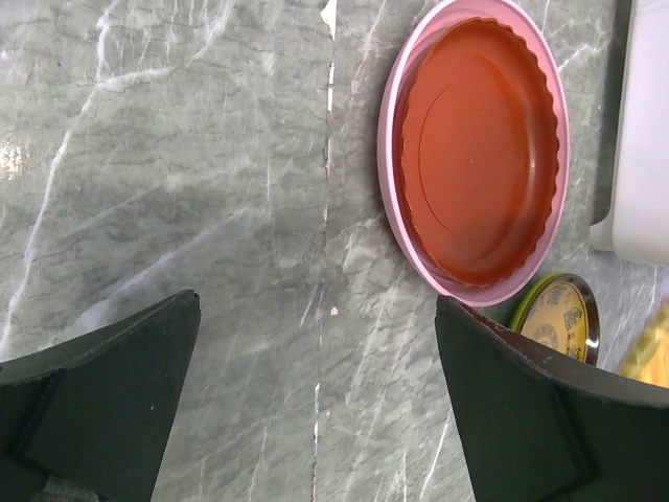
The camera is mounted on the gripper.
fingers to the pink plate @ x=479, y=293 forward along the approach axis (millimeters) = 75
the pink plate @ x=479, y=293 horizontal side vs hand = right
